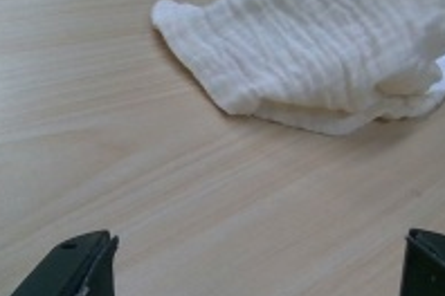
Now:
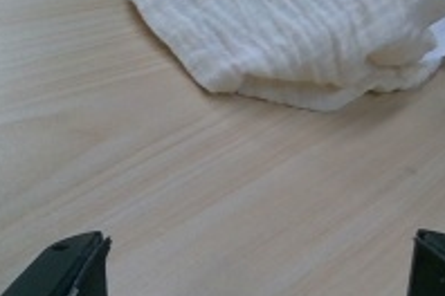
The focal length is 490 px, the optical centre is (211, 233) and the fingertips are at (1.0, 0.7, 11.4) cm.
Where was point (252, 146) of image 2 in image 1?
[267, 165]
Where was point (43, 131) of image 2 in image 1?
[75, 144]
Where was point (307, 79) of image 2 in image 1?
[320, 104]
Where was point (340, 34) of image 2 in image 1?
[351, 64]
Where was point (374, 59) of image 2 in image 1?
[382, 88]
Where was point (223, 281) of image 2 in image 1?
[238, 286]
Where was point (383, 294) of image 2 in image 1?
out of view
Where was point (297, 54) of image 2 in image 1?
[311, 81]
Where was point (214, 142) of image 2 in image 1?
[231, 160]
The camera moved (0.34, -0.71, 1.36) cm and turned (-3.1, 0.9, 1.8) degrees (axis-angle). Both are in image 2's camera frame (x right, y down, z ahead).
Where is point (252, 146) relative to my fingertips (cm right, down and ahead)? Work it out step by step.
In image 1: (267, 165)
Lens distortion: small
Without the rotation = (267, 165) rotated by (3.1, -0.9, -1.8) degrees = (257, 136)
Parallax in y = 136 - 146 = -10 px
Pixels from centre = 136 - 233 = -97 px
Depth = (focal length × move down - pixels from centre × move ahead) / parallax = (490 × (-0.71) - (-97) × 1.36) / (-10) = (-347.9 - (-131.92)) / (-10) = -215.98 / (-10) = 21.6 cm
Right of the camera = (x - centre x) × depth / focal length = (252 - 211) × 21.6 / 490 = 1.8 cm
Down from the camera = (y - centre y) × depth / focal length = (146 - 233) × 21.6 / 490 = -3.8 cm
Offset = (right, down, depth) - fingertips = (1.8, -3.8, 21.6) - (1.0, 0.7, 11.4) = (0.8, -4.5, 10.2) cm
Would the fingertips close on that exact spot? no
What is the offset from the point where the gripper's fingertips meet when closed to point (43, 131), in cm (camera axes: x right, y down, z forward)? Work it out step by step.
In image 1: (75, 144)
Lens distortion: small
Without the rotation = (75, 144) rotated by (3.1, -0.9, -1.8) degrees = (62, 120)
Parallax in x = 62 - 43 = 19 px
Pixels from centre = 62 - 211 = -149 px
Depth = (focal length × move right - pixels from centre × move ahead) / parallax = (490 × 0.34 - (-149) × 1.36) / 19 = (166.6 - (-202.64)) / 19 = 369.24 / 19 = 19.4 cm
Right of the camera = (x - centre x) × depth / focal length = (43 - 211) × 19.4 / 490 = -6.7 cm
Down from the camera = (y - centre y) × depth / focal length = (131 - 233) × 19.4 / 490 = -4.0 cm
Offset = (right, down, depth) - fingertips = (-6.7, -4.0, 19.4) - (1.0, 0.7, 11.4) = (-7.7, -4.7, 8.0) cm
Would the fingertips close on that exact spot? no
